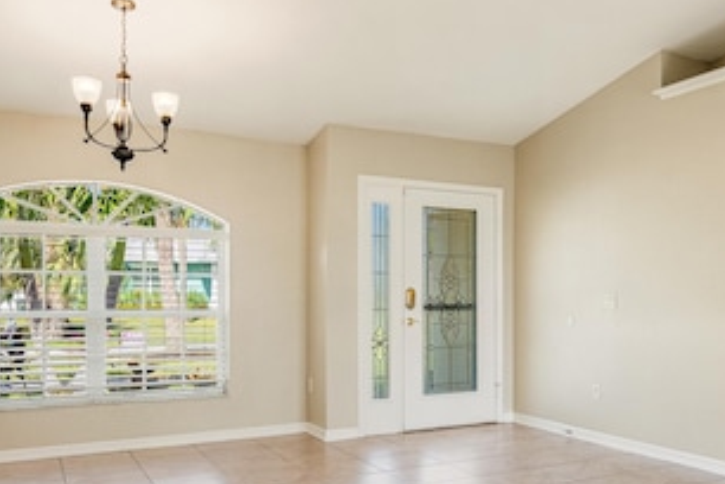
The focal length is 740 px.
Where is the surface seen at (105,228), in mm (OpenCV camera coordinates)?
(-1947, -76, 6272)

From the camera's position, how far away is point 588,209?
6.00 meters

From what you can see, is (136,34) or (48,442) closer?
(136,34)

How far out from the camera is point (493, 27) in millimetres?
4979

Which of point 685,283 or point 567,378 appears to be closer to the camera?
point 685,283

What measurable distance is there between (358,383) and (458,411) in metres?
1.03

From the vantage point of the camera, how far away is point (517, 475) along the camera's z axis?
4.81m

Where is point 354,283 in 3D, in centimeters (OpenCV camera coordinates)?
(-4, 36, 635)

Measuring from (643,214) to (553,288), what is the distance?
48.8 inches

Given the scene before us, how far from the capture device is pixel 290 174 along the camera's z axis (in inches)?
269

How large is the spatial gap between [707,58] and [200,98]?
12.5ft

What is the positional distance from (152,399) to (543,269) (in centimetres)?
345

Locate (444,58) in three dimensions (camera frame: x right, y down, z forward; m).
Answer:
(0.61, -1.29, 5.37)

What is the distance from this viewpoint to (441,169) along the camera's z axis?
6.71m

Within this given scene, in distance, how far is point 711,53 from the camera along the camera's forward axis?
5378 millimetres

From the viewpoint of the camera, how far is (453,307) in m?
6.71

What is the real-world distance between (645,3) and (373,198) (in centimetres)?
273

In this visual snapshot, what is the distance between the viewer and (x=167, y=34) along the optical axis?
494 centimetres

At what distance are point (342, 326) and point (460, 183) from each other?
1700 millimetres

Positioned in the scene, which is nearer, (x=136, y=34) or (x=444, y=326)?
(x=136, y=34)

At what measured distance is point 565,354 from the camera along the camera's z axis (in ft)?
20.3
